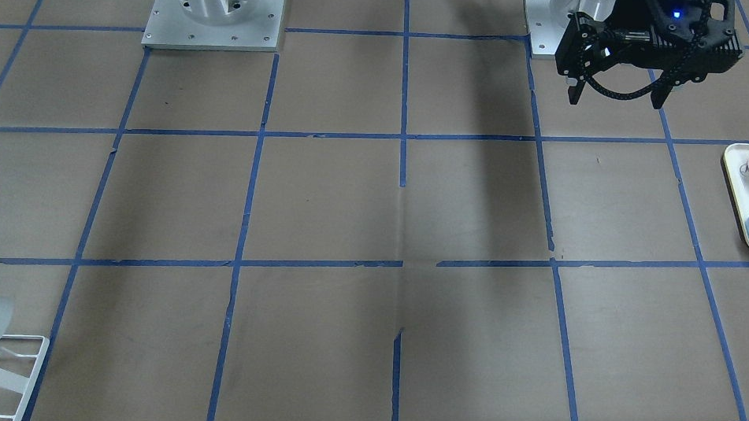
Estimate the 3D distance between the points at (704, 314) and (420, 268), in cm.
43.7
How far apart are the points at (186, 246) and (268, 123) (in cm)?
25.5
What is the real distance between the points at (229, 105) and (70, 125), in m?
0.263
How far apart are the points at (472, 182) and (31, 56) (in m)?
0.855
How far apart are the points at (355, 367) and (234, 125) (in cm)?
47.5
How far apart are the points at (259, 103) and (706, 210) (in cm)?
80.0
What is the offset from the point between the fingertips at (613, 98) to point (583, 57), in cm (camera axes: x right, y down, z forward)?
-4.2, -3.7, -3.9
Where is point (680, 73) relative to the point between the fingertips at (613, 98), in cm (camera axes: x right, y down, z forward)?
5.3, -1.8, -4.9
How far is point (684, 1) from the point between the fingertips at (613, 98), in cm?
17.0
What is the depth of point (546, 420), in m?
0.747
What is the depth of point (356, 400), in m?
0.746
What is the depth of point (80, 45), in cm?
104.1
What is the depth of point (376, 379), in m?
0.767
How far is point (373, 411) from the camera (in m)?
0.742
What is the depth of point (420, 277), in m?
0.837
